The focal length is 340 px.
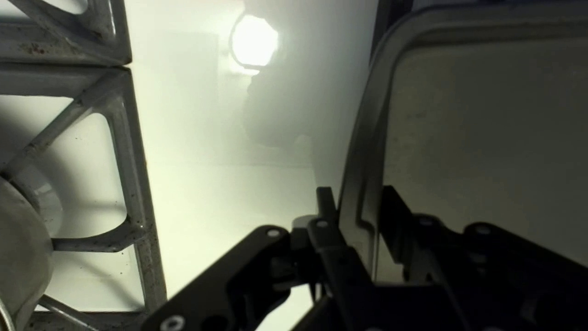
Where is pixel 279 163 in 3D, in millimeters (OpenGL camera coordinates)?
(-12, 2, -233)

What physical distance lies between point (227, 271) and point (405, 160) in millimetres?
122

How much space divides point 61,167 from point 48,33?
110mm

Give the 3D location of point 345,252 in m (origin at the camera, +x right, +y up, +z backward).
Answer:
(0.015, -0.026, -0.101)

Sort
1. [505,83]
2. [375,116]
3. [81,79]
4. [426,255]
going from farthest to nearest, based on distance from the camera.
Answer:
[81,79], [505,83], [375,116], [426,255]

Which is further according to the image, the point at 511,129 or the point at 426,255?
the point at 511,129

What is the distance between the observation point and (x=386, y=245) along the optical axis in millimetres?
166

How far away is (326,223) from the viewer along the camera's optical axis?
0.127 m

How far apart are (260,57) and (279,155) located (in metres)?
0.065

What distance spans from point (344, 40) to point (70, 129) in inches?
7.96

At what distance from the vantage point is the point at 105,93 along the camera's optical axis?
192 millimetres

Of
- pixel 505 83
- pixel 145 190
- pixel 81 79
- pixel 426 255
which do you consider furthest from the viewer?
pixel 145 190

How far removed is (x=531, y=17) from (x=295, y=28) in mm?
114

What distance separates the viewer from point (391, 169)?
18.5 centimetres

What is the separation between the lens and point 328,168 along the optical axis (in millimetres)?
237

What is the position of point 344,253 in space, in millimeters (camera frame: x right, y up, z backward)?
(14, -26, -101)

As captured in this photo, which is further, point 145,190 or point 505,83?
point 145,190

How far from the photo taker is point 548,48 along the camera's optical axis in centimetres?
16.4

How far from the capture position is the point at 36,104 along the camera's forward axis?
0.748 ft

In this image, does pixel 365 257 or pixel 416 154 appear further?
pixel 416 154

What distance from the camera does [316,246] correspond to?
0.356 feet

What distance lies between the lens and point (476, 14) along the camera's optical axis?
0.468 feet

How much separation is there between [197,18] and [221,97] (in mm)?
46
